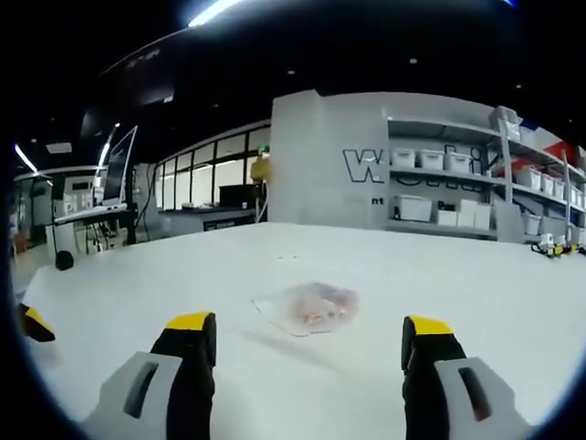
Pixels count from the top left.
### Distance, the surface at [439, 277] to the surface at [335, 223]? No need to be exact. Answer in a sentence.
The distance from the surface at [439, 277] to the surface at [335, 223] is 2.44 meters.

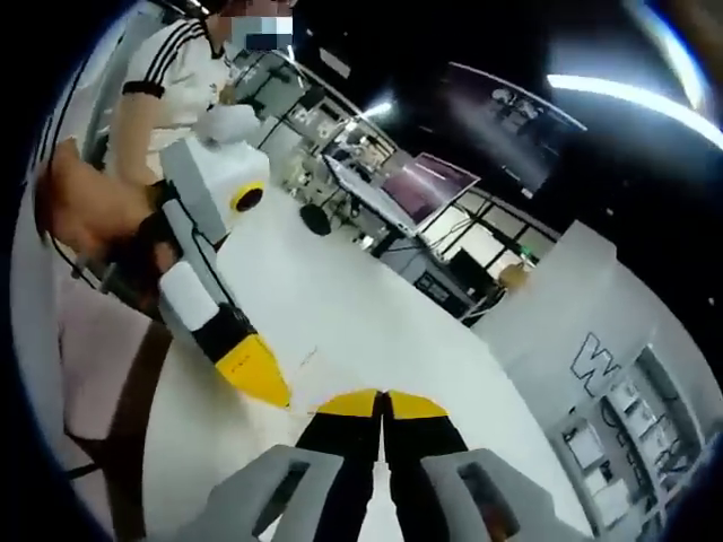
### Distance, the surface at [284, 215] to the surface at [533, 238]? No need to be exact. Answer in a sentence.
The distance from the surface at [284, 215] to the surface at [533, 238] is 4.11 meters.

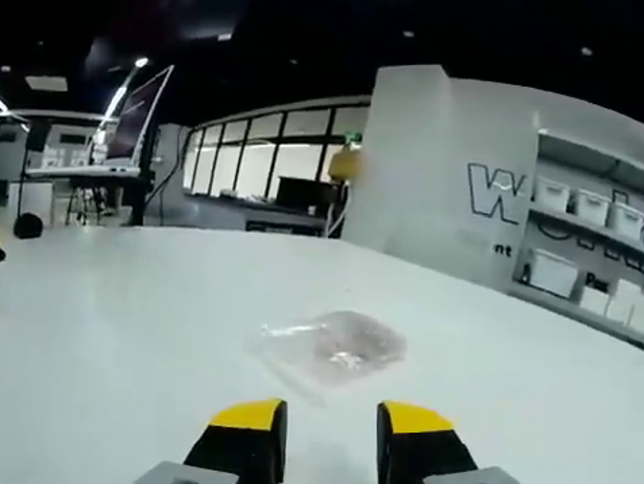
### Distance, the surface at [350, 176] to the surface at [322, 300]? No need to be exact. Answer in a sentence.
The distance from the surface at [350, 176] to the surface at [322, 300] is 2.40 meters.

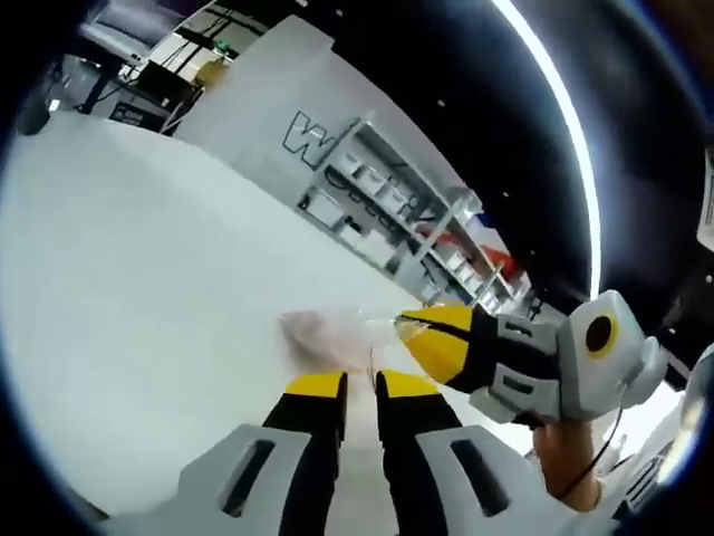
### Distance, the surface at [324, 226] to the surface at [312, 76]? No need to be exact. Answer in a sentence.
The distance from the surface at [324, 226] to the surface at [312, 76] is 1.91 meters.

